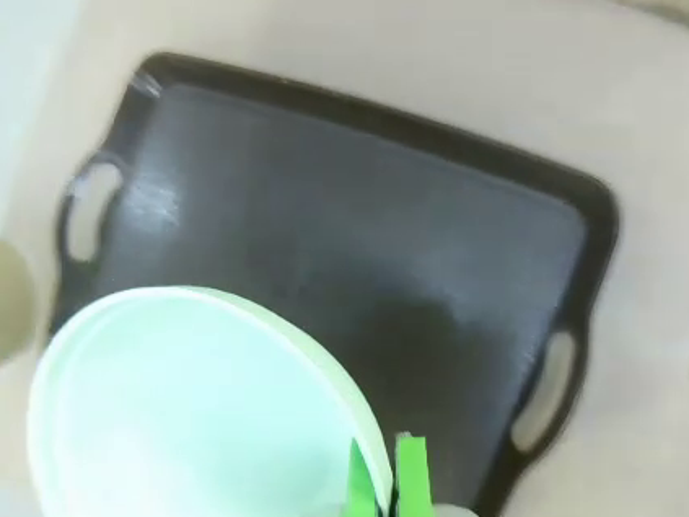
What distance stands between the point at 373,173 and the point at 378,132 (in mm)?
29

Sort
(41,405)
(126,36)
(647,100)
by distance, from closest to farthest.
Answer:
(41,405), (647,100), (126,36)

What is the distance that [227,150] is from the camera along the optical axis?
45.1 cm

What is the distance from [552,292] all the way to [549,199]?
0.208 ft

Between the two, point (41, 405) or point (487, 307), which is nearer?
point (41, 405)

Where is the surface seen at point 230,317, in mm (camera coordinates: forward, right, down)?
(159, -31, 16)

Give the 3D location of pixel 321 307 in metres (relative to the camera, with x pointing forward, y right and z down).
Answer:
(0.422, -0.016, 0.035)

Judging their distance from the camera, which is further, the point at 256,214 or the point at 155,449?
the point at 256,214

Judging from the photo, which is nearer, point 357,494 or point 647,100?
point 357,494

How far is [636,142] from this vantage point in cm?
37.3

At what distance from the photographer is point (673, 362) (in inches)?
14.05

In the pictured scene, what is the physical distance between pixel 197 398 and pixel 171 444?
0.063 ft

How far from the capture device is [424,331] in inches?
15.82

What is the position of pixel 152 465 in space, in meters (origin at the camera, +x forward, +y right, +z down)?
(0.174, -0.062, 0.065)

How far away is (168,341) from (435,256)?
264 millimetres

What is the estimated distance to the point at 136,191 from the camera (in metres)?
0.471

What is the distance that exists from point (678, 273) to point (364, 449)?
12.77 inches

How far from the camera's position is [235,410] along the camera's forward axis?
0.168m

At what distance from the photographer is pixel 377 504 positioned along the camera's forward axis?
4.63 inches

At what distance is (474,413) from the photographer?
38.9 cm

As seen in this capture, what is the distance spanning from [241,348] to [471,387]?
0.264 m

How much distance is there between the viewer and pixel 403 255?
1.342 feet

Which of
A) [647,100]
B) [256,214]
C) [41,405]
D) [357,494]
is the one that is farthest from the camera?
[256,214]
